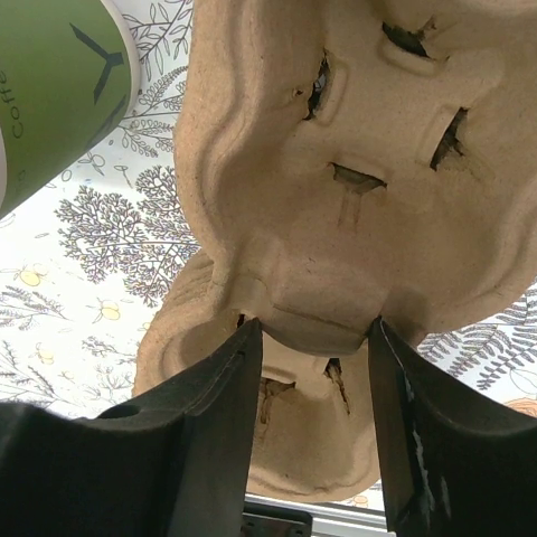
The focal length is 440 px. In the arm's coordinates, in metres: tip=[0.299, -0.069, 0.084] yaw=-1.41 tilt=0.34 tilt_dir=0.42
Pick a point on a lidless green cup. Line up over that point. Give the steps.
Lidless green cup: pixel (49, 66)
Spot straight below the gripper: (316, 329)
Gap right in the image ≈ -0.073 m
Gap up in the image ≈ 0.081 m
Image right, in the arm's axes = (cos(yaw), sin(yaw)) = (cos(-1.41), sin(-1.41)) = (0.160, -0.987)
Image up, in the arm's axes = (-sin(yaw), cos(yaw)) = (0.987, 0.160)
Move = gap right × image right + gap up × image up = -0.073 × (0.160, -0.987) + 0.081 × (0.987, 0.160) = (0.068, 0.085) m
Target = tip + move = (0.299, -0.069) + (0.068, 0.085) = (0.367, 0.016) m
Length of the move = √(0.068² + 0.085²) = 0.109 m
Lined up to begin with (within 0.02 m)? 0.109 ≥ 0.02, so no
